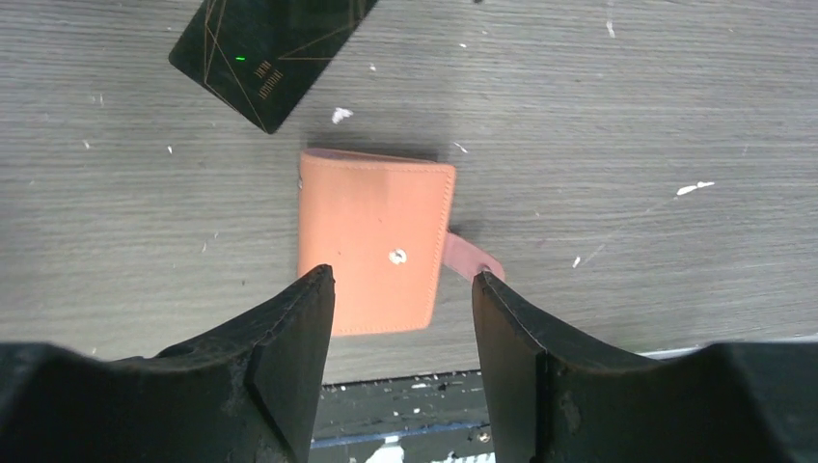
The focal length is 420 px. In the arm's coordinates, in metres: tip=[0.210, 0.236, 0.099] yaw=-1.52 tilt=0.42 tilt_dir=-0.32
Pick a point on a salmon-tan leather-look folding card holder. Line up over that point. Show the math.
Salmon-tan leather-look folding card holder: at (376, 198)
Going straight down, the gripper lands at: (382, 201)
Gap right in the picture ≈ -0.004 m
Gap up in the picture ≈ 0.001 m
Picture right, in the arm's axes = (cos(yaw), sin(yaw)) = (cos(-1.52), sin(-1.52)) = (0.051, -0.999)
Picture up, in the arm's axes = (-sin(yaw), cos(yaw)) = (0.999, 0.051)
Move = gap right · picture right + gap up · picture up = -0.004 · (0.051, -0.999) + 0.001 · (0.999, 0.051) = (0.001, 0.004) m
Goal = tip + move = (0.210, 0.236) + (0.001, 0.004) = (0.211, 0.240) m
Distance to move = √(0.001² + 0.004²) = 0.004 m
Already lined up (within 0.02 m)? 0.004 < 0.02, so yes
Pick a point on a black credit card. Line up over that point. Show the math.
Black credit card: at (257, 47)
Going straight down, the gripper lands at: (382, 201)
Gap right in the picture ≈ -0.053 m
Gap up in the picture ≈ 0.071 m
Picture right, in the arm's axes = (cos(yaw), sin(yaw)) = (cos(-1.52), sin(-1.52)) = (0.051, -0.999)
Picture up, in the arm's axes = (-sin(yaw), cos(yaw)) = (0.999, 0.051)
Move = gap right · picture right + gap up · picture up = -0.053 · (0.051, -0.999) + 0.071 · (0.999, 0.051) = (0.068, 0.057) m
Goal = tip + move = (0.210, 0.236) + (0.068, 0.057) = (0.278, 0.293) m
Distance to move = √(0.068² + 0.057²) = 0.089 m
Already lined up (within 0.02 m)? 0.089 ≥ 0.02, so no
